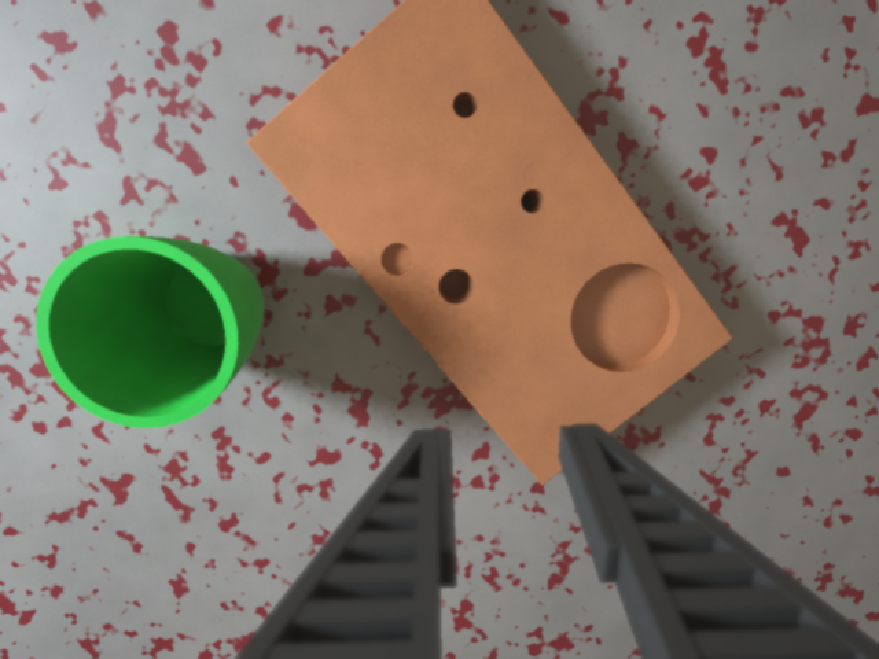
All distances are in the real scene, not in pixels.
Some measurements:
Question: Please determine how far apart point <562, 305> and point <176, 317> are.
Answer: 15.8 cm

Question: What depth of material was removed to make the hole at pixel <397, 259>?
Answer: 0.4 cm

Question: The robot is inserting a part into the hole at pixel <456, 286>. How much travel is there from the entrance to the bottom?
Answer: 1.8 cm

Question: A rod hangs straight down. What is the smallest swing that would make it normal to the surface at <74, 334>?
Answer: 87°

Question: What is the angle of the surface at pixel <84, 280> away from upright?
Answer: 3°

